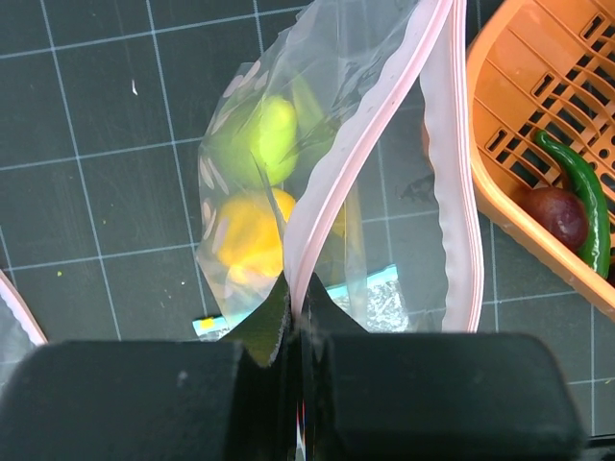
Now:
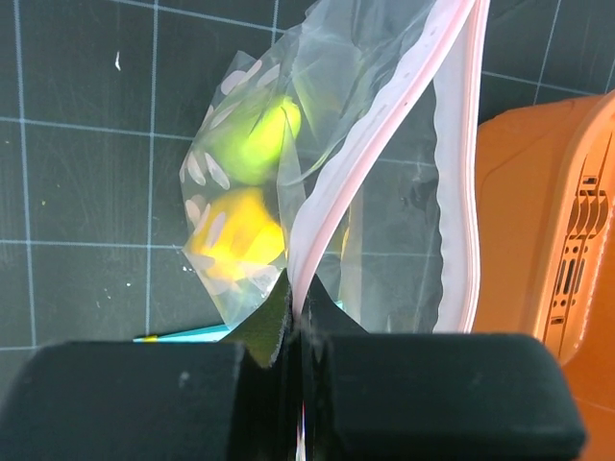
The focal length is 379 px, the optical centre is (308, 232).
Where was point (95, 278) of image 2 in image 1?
[155, 280]
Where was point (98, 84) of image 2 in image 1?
[124, 112]
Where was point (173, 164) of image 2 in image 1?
[196, 165]
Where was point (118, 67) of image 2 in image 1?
[136, 93]
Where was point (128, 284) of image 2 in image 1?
[182, 283]
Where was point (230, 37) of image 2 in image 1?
[219, 36]
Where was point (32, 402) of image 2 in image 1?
on the gripper
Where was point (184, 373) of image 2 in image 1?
on the gripper
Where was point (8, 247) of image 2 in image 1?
[87, 264]
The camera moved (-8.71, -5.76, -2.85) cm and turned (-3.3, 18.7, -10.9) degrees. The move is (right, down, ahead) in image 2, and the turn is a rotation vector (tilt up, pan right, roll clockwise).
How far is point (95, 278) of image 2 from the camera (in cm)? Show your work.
Same point in image 1: (155, 280)
Lens distortion: small
Without the rotation = (155, 280) rotated by (3.3, -18.7, 10.9) degrees = (-22, 216)
Shift in x = -22 - 95 = -117 px
Pixels from centre = -22 - 308 = -330 px
Depth = (focal length · move right - pixels from centre · move ahead) / shift = (379 · (-8.71) - (-330) · (-2.85)) / (-117) = (-3301.09 - 940.5) / (-117) = -4241.59 / (-117) = 36.3 cm
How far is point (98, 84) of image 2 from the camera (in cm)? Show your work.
Same point in image 1: (124, 112)
Lens distortion: small
Without the rotation = (124, 112) rotated by (3.3, -18.7, 10.9) degrees = (-33, -3)
Shift in x = -33 - 98 = -131 px
Pixels from centre = -33 - 308 = -341 px
Depth = (focal length · move right - pixels from centre · move ahead) / shift = (379 · (-8.71) - (-341) · (-2.85)) / (-131) = (-3301.09 - 971.85) / (-131) = -4272.94 / (-131) = 32.6 cm
